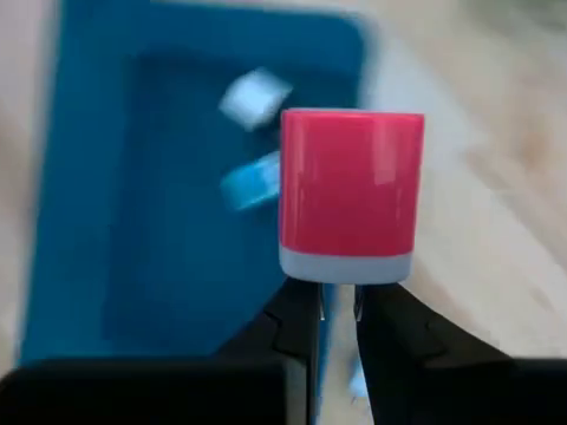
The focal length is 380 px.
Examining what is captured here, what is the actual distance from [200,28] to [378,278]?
0.705 feet

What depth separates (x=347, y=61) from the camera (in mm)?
239

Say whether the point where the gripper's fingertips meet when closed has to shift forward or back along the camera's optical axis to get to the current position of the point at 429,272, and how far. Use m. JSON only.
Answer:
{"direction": "forward", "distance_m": 0.160}

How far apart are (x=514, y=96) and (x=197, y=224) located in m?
0.24

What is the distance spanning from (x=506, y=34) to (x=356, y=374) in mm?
258

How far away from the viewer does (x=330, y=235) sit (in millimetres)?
80

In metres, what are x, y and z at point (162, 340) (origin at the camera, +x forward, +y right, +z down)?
(0.294, -0.091, 0.097)

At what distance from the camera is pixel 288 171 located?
80 millimetres

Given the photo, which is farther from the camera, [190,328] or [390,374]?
[190,328]

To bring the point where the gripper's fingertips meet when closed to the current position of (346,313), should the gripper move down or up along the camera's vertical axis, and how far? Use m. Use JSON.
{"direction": "down", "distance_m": 0.054}

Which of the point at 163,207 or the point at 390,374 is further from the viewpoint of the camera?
the point at 163,207

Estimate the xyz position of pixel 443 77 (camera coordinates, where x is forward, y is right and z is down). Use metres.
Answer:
(0.261, 0.111, -0.094)

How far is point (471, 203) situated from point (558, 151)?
0.07m

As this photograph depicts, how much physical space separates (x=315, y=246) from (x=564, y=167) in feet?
0.84

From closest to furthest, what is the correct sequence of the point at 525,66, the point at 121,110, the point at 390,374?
the point at 390,374, the point at 525,66, the point at 121,110

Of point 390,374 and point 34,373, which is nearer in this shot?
point 34,373

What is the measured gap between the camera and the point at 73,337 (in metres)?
0.28

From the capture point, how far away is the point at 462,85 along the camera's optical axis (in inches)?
10.24

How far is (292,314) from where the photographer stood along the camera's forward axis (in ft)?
0.24

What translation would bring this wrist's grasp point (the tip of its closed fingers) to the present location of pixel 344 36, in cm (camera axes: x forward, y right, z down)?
(10.6, 1.9, -11.8)

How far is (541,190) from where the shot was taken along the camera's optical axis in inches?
10.11

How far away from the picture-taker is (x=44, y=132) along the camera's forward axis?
233 millimetres

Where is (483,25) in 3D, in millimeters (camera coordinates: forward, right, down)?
(256, 138, -129)

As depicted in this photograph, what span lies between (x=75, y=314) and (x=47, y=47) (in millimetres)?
200

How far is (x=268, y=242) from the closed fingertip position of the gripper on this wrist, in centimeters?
17.3

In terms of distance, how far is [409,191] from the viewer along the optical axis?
7.8 centimetres

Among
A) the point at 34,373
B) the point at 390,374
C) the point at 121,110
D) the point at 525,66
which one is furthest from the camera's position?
the point at 121,110
